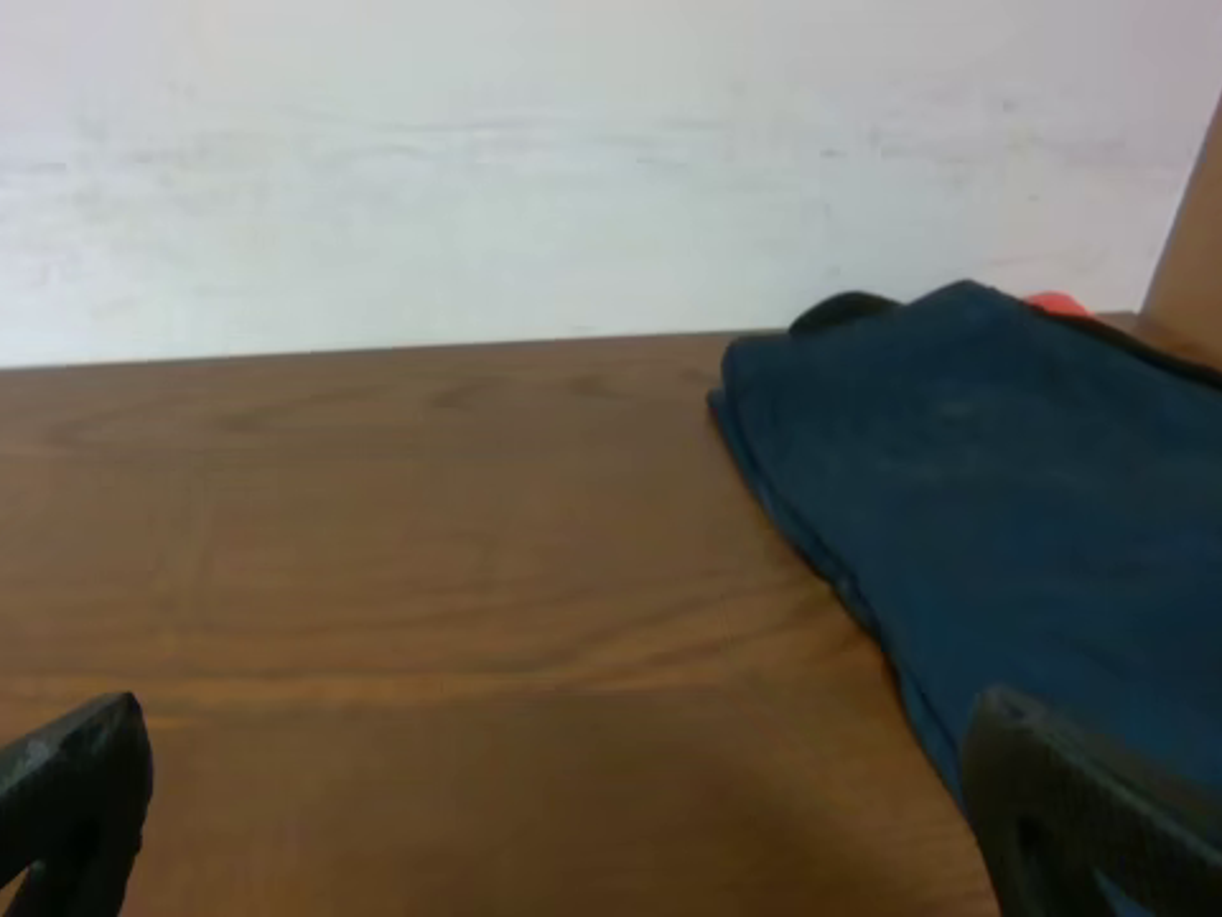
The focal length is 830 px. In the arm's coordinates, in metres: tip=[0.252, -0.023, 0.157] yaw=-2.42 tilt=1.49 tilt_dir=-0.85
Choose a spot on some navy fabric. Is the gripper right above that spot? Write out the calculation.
Navy fabric: at (1073, 520)
Going straight down, the gripper lands: below the image
Offset right in the image ≈ 0.232 m
Offset up in the image ≈ 0.249 m
Image right, in the arm's axes = (cos(yaw), sin(yaw)) = (cos(-2.42), sin(-2.42)) = (-0.751, -0.661)
Image up, in the arm's axes = (-sin(yaw), cos(yaw)) = (0.661, -0.751)
Move = offset right · image right + offset up · image up = 0.232 · (-0.751, -0.661) + 0.249 · (0.661, -0.751) = (-0.010, -0.340) m
Goal = tip + move = (0.252, -0.023) + (-0.010, -0.340) = (0.242, -0.363) m
Length of the move = √((-0.010)² + (-0.340)²) = 0.340 m
Lined up (within 0.02 m)? 0.340 ≥ 0.02, so no
